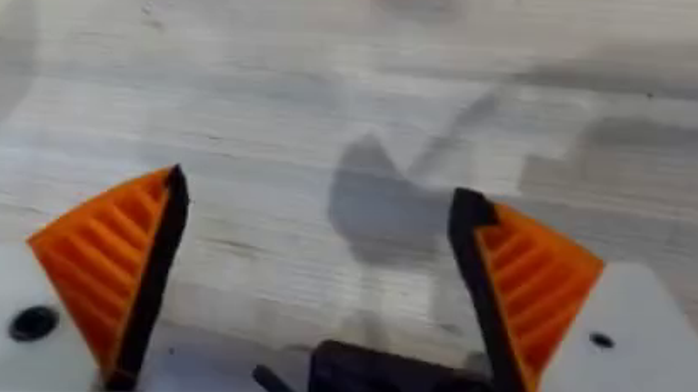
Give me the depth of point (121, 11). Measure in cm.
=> Approx. 35.9 centimetres.
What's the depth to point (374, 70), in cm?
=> Approx. 32.7 centimetres.
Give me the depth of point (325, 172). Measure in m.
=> Approx. 0.343 metres.
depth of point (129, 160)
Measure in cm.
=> Approx. 37.4 centimetres.
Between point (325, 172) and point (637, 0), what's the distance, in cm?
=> Approx. 17.4 centimetres.
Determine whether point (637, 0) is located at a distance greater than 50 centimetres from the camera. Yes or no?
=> No.
